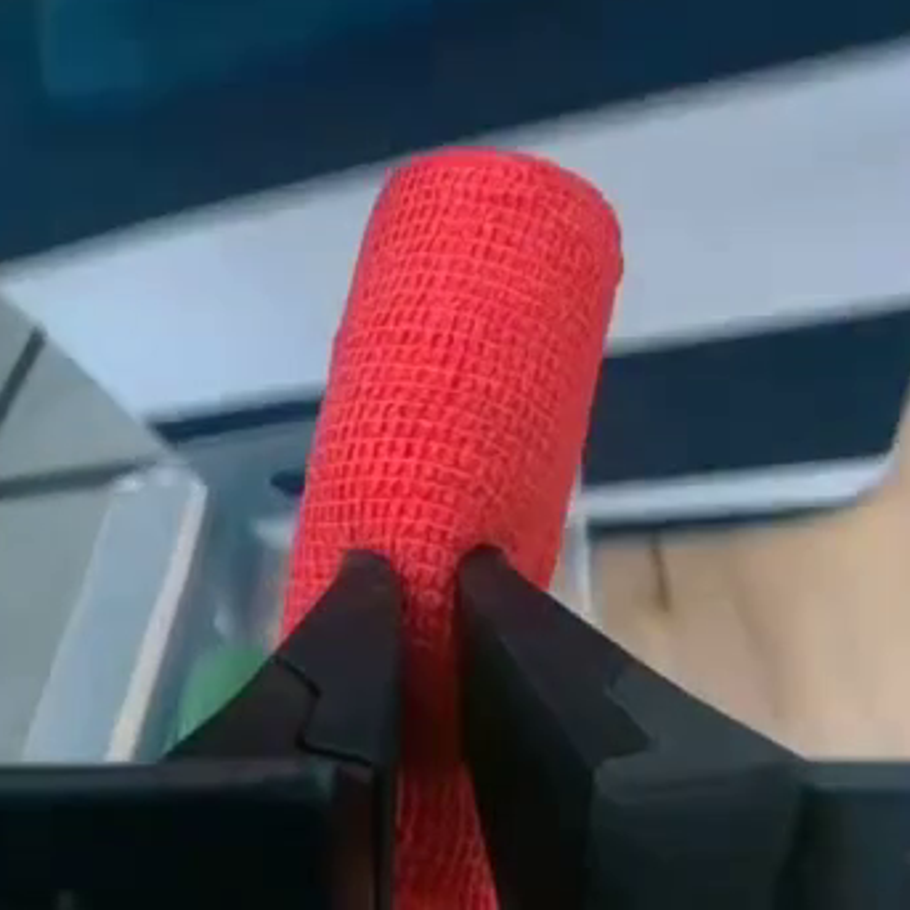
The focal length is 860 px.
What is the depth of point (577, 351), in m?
0.121
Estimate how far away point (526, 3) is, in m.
0.156
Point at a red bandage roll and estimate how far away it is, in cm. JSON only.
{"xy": [486, 277], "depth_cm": 11.4}
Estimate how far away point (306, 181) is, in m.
0.196
